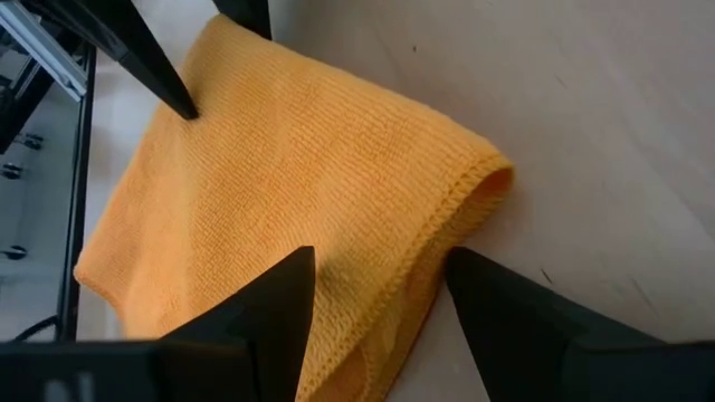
(1) How does the arm need to move the fingertips, in the gripper frame, to reach the towel at (314,162)?
Solution: left: 2.6 cm, up: 2.5 cm and forward: 2.4 cm
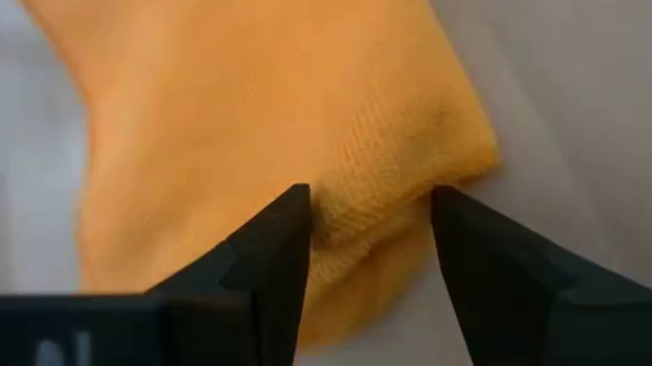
(2) How does the arm need to move the fingertips, in the gripper frame, to reach the towel at (229,8)?
Solution: left: 5.1 cm, up: 4.4 cm and forward: 5.9 cm
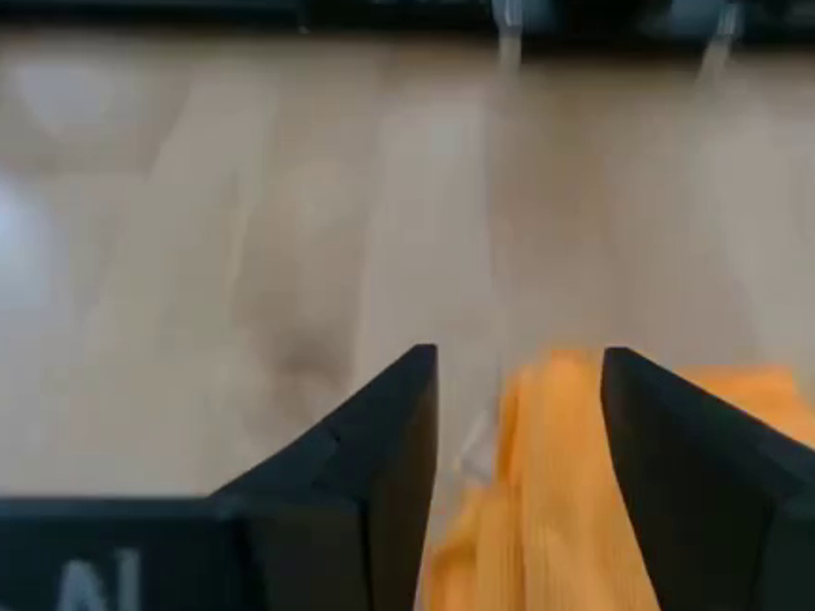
(3) How does the arm need to move the fingertips, in the gripper frame, to reach the orange cloth at (533,561)?
Solution: right: 0.6 cm, down: 5.5 cm and forward: 1.5 cm
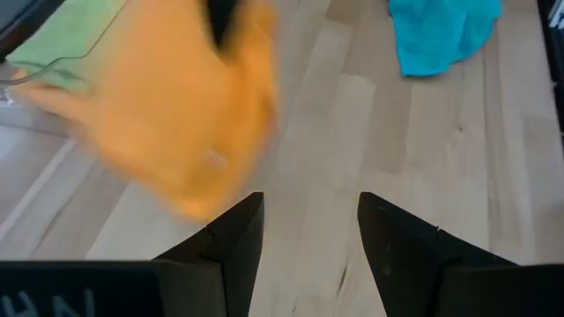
(4) How does the arm need to move the fingertips, in the gripper frame, to reach the teal cloth at (443,26)?
Solution: right: 21.2 cm, up: 9.8 cm and forward: 34.1 cm
